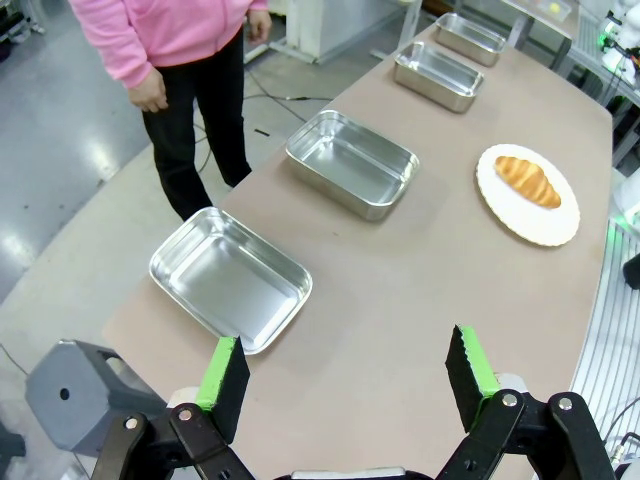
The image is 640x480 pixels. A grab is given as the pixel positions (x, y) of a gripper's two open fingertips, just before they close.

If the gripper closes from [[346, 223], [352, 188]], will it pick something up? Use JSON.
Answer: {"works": true}

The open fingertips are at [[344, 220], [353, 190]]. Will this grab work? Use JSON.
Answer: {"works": true}

